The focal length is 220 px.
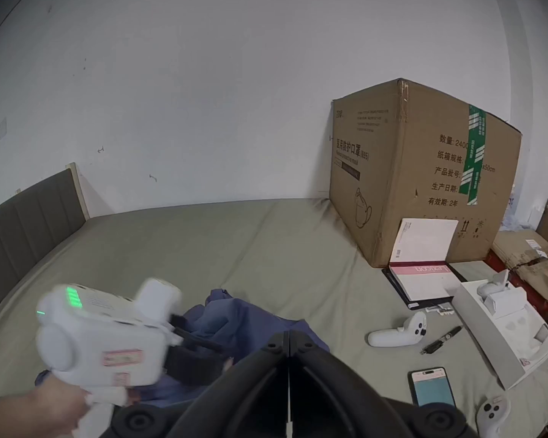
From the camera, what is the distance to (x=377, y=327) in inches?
14.41

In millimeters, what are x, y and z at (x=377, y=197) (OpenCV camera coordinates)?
(275, -64, 532)

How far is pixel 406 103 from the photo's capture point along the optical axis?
1.236 ft

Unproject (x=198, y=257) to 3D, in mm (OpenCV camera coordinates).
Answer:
(-230, 114, 622)

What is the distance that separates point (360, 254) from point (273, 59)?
2.966 ft

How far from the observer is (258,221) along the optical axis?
848 mm

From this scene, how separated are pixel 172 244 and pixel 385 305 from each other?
68.0 centimetres

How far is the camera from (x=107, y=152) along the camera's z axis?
0.957 m

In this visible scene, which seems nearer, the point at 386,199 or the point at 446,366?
the point at 446,366

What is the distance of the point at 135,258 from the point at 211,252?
27.9 centimetres

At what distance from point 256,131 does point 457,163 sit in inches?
32.14

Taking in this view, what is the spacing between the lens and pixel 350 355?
315mm

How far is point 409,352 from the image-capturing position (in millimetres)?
300

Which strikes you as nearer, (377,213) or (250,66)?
(377,213)

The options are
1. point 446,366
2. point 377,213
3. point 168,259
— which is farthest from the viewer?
point 168,259

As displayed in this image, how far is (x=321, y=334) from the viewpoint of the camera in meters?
0.364

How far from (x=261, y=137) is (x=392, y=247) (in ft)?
2.451

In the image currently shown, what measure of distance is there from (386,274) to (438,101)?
0.468 meters

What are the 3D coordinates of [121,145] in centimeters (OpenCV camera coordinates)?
(-82.2, -41.7, 95.2)

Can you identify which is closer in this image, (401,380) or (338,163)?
(401,380)

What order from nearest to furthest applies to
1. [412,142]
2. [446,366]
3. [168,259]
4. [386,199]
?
[446,366] < [412,142] < [386,199] < [168,259]

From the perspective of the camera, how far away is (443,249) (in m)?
0.513

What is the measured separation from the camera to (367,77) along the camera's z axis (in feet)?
2.748
